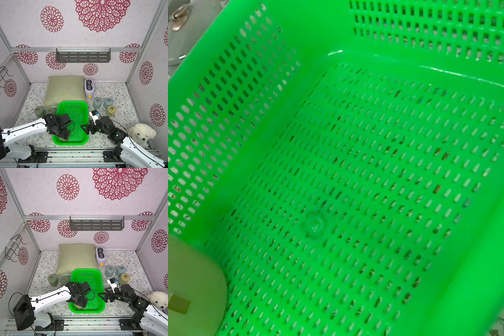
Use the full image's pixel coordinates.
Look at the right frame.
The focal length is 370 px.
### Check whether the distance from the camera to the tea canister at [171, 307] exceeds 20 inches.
no

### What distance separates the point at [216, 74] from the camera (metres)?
0.305 metres

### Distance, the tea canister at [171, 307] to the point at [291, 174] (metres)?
0.146 metres

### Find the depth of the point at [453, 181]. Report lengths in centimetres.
28.2 centimetres

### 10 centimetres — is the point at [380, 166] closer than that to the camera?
no

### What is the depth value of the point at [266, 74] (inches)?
13.5 inches

